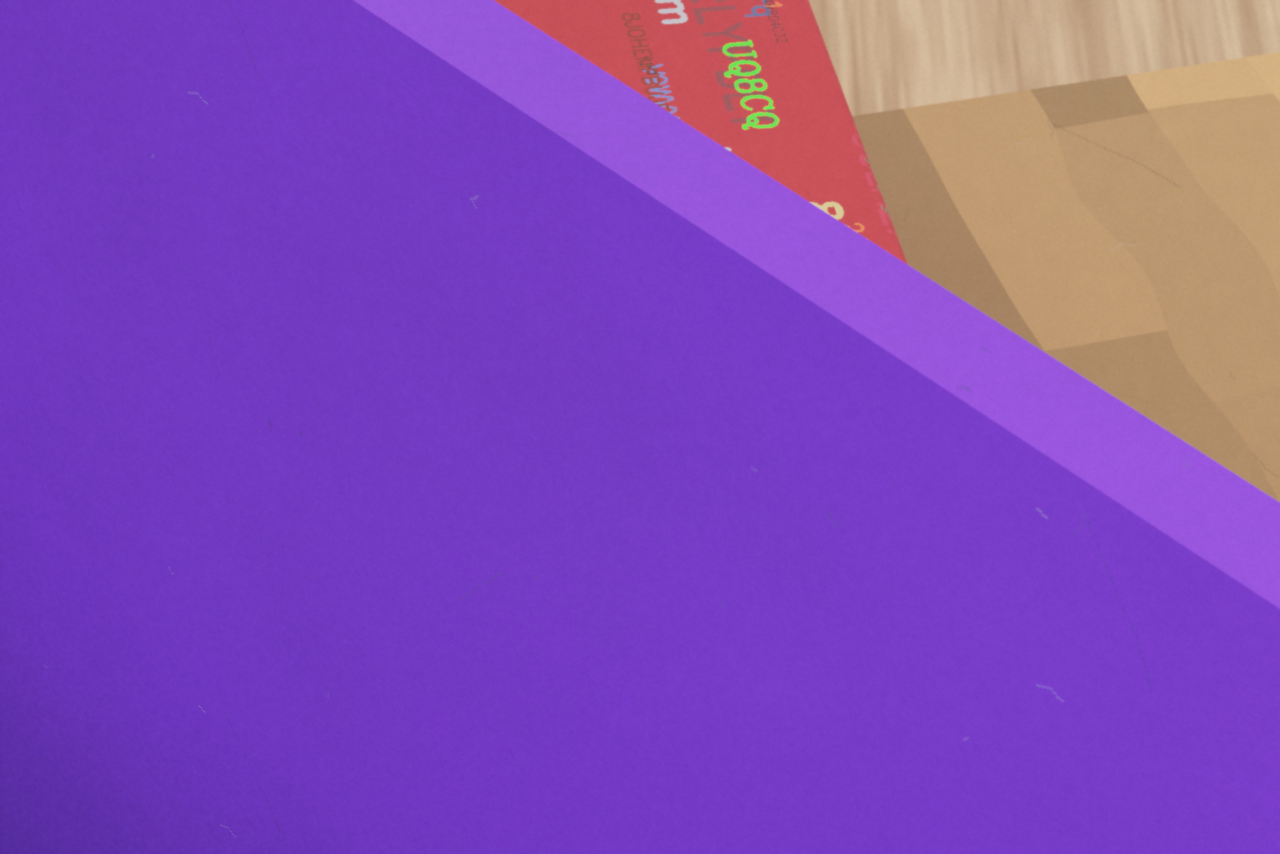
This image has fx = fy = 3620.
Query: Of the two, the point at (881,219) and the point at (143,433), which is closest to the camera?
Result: point at (143,433)
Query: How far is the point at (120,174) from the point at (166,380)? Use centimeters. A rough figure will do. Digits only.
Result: 2
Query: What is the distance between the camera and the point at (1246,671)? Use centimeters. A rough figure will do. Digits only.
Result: 21
